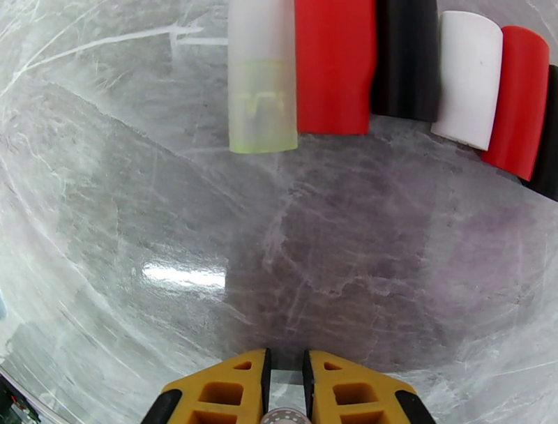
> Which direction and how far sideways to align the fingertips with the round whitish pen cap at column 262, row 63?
Estimate: 0.7 cm to the left.
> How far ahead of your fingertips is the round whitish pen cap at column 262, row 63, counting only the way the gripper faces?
0.6 cm along the approach axis.
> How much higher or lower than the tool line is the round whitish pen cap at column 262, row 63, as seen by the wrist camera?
Moving 8.7 cm up aligns it.
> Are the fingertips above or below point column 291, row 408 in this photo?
In the photo, the fingertips are above point column 291, row 408.
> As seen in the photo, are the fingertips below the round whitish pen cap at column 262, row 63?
Yes.
